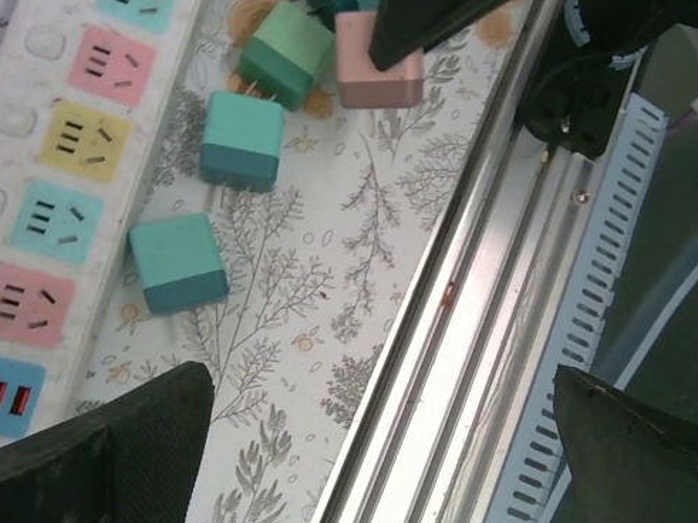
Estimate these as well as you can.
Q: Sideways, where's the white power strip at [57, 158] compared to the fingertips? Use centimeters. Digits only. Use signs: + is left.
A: 15.6
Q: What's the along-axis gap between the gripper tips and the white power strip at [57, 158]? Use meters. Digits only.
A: 0.141
